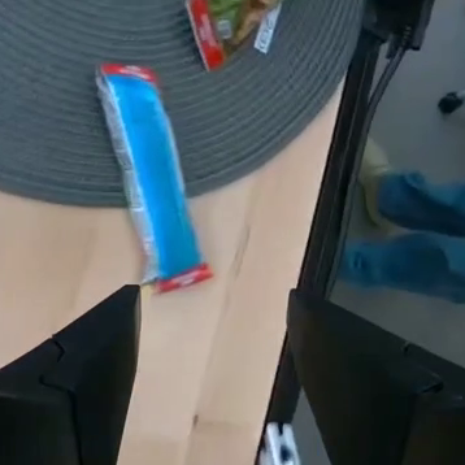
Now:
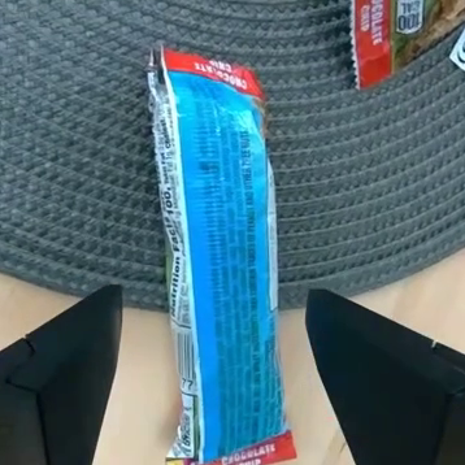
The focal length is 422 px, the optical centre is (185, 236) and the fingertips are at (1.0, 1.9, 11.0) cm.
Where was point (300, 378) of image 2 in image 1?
[205, 231]
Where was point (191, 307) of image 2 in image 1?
[141, 196]
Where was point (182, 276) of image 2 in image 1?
[132, 181]
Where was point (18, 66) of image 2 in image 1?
[22, 82]
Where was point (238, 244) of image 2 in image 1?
[159, 159]
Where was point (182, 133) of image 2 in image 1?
[121, 106]
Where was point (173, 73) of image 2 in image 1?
[110, 76]
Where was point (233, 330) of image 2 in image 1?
[163, 203]
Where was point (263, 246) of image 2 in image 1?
[173, 163]
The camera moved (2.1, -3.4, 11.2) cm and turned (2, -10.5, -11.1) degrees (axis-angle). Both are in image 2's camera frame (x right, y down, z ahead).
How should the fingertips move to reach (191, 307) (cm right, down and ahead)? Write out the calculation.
Same point in image 1: (141, 196)
Lens distortion: small
Without the rotation = (141, 196) rotated by (-2, 10.5, 11.1) degrees = (225, 211)
Disparity in y = 211 - 307 = -96 px
Pixels from centre = 211 - 236 = -25 px
Depth = (focal length * move down - pixels from centre * move ahead) / disparity = (422 * (-3.4) - (-25) * 11.2) / (-96) = (-1434.8 - (-280)) / (-96) = -1154.8 / (-96) = 12.0 cm
Right of the camera = (x - centre x) * depth / focal length = (191 - 185) * 12.0 / 422 = 0.2 cm
Down from the camera = (y - centre y) * depth / focal length = (307 - 236) * 12.0 / 422 = 2.0 cm
Offset = (right, down, depth) - fingertips = (0.2, 2.0, 12.0) - (1.0, 1.9, 11.0) = (-0.8, 0.1, 1.0) cm
Is that point where the fingertips would close? maybe
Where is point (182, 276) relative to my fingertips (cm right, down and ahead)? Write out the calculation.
Same point in image 1: (132, 181)
Lens distortion: small
Without the rotation = (132, 181) rotated by (-2, 10.5, 11.1) degrees = (219, 194)
Disparity in y = 194 - 276 = -82 px
Pixels from centre = 194 - 236 = -42 px
Depth = (focal length * move down - pixels from centre * move ahead) / disparity = (422 * (-3.4) - (-42) * 11.2) / (-82) = (-1434.8 - (-470.4)) / (-82) = -964.4 / (-82) = 11.8 cm
Right of the camera = (x - centre x) * depth / focal length = (182 - 185) * 11.8 / 422 = -0.1 cm
Down from the camera = (y - centre y) * depth / focal length = (276 - 236) * 11.8 / 422 = 1.1 cm
Offset = (right, down, depth) - fingertips = (-0.1, 1.1, 11.8) - (1.0, 1.9, 11.0) = (-1.1, -0.8, 0.8) cm
Is that point where the fingertips would close? maybe
